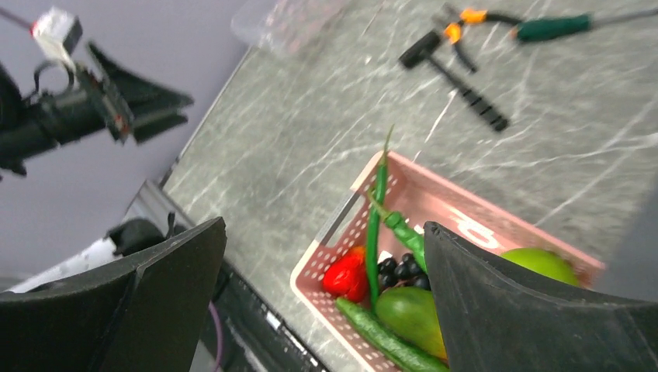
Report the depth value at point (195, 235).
0.120 m
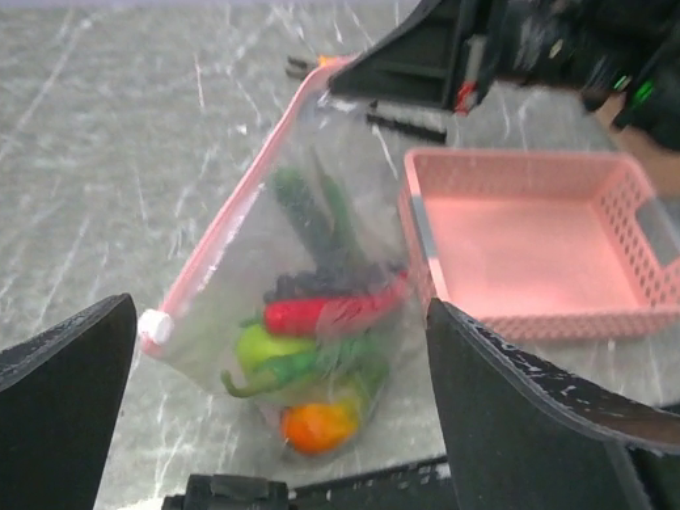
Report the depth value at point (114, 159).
0.654 m
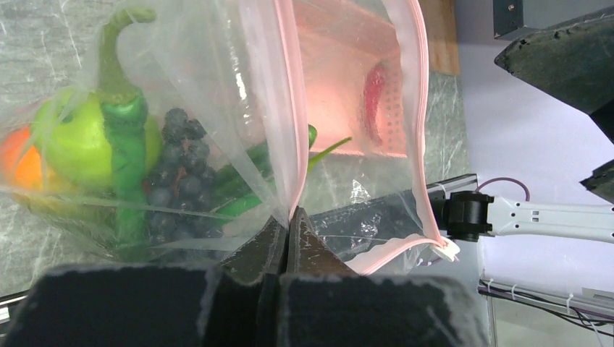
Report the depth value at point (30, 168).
0.258 m
